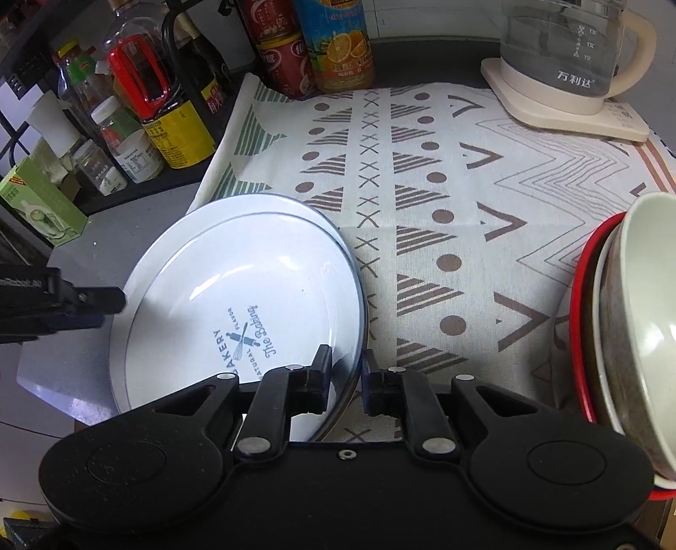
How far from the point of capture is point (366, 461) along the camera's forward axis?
0.053 meters

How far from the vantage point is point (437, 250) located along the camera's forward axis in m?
0.220

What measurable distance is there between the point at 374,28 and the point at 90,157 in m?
0.424

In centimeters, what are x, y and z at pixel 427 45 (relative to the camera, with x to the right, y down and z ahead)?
(10.9, -31.8, 33.0)

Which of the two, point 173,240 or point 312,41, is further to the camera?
point 312,41

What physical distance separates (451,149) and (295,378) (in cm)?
25.7

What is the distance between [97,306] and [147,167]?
272 millimetres

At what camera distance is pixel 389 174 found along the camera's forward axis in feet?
0.872

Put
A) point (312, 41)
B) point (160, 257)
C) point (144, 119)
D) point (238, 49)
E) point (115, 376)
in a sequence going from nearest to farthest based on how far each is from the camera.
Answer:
point (115, 376) < point (160, 257) < point (144, 119) < point (312, 41) < point (238, 49)

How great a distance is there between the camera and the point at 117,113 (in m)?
0.260

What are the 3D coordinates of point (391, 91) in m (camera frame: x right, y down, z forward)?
(0.052, -0.225, 0.326)

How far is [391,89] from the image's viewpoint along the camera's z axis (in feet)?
1.077

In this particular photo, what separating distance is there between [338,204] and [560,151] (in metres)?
0.234

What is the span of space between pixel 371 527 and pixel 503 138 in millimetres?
326

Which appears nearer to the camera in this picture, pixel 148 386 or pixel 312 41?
pixel 148 386

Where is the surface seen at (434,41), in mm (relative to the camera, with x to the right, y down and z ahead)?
(118, -325, 326)

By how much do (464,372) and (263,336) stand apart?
0.125 metres

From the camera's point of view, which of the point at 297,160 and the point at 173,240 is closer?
the point at 173,240

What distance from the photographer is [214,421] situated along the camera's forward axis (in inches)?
2.58

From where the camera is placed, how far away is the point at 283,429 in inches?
2.48

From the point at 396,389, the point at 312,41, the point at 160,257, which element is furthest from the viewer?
the point at 312,41

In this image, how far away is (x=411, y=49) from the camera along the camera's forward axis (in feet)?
1.101

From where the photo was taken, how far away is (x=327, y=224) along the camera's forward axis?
0.174 m
